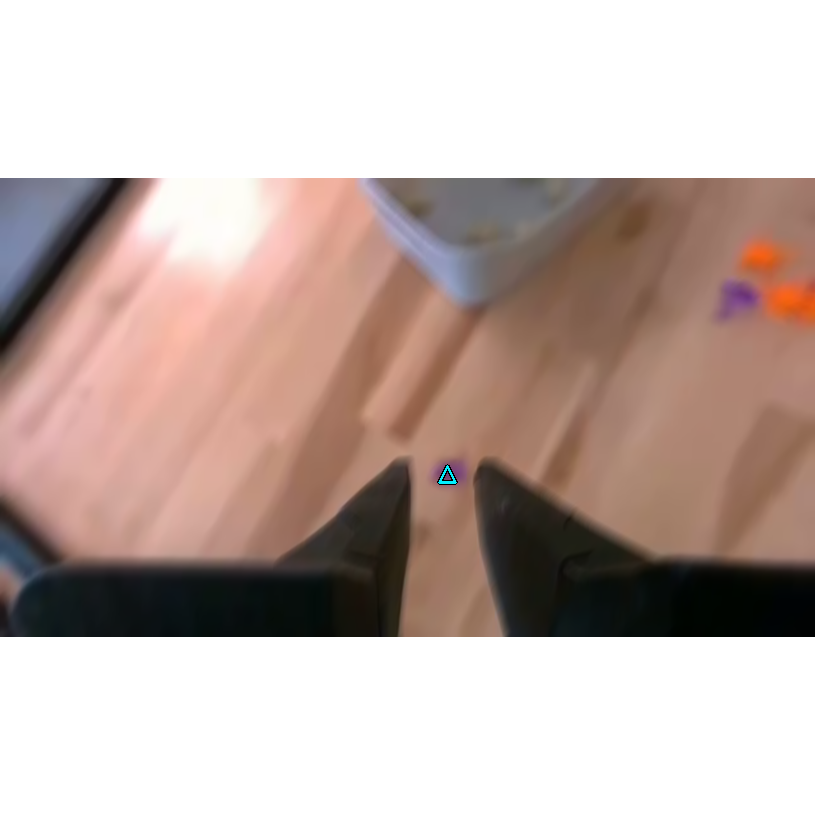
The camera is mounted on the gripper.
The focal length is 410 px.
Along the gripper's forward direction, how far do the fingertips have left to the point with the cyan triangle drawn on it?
15.5 cm

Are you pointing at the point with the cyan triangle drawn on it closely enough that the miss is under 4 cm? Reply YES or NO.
NO

